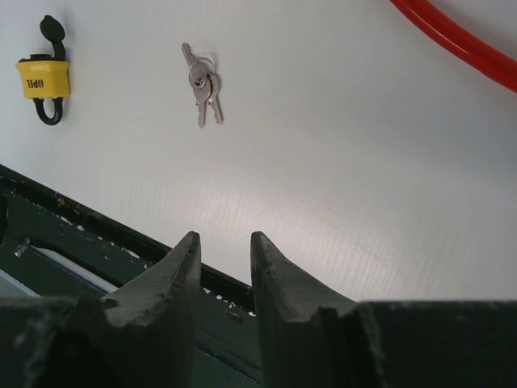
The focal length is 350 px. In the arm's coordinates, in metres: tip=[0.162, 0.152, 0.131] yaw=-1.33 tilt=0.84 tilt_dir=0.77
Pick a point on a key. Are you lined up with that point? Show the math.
Key: at (214, 81)
Spot straight below the gripper: (308, 191)
Error right in the image ≈ -0.077 m
Error up in the image ≈ 0.083 m
Image right, in the arm's axes = (cos(yaw), sin(yaw)) = (cos(-1.33), sin(-1.33)) = (0.238, -0.971)
Image up, in the arm's axes = (-sin(yaw), cos(yaw)) = (0.971, 0.238)
Move = error right × image right + error up × image up = -0.077 × (0.238, -0.971) + 0.083 × (0.971, 0.238) = (0.062, 0.095) m
Goal = tip + move = (0.162, 0.152) + (0.062, 0.095) = (0.224, 0.247) m
Distance to move = √(0.062² + 0.095²) = 0.113 m
Lined up (within 0.02 m)? 0.113 ≥ 0.02, so no
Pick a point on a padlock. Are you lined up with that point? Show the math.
Padlock: at (43, 69)
Spot straight below the gripper: (308, 191)
Error right in the image ≈ -0.249 m
Error up in the image ≈ 0.104 m
Image right, in the arm's axes = (cos(yaw), sin(yaw)) = (cos(-1.33), sin(-1.33)) = (0.238, -0.971)
Image up, in the arm's axes = (-sin(yaw), cos(yaw)) = (0.971, 0.238)
Move = error right × image right + error up × image up = -0.249 × (0.238, -0.971) + 0.104 × (0.971, 0.238) = (0.042, 0.267) m
Goal = tip + move = (0.162, 0.152) + (0.042, 0.267) = (0.204, 0.419) m
Distance to move = √(0.042² + 0.267²) = 0.270 m
Lined up (within 0.02 m)? 0.270 ≥ 0.02, so no
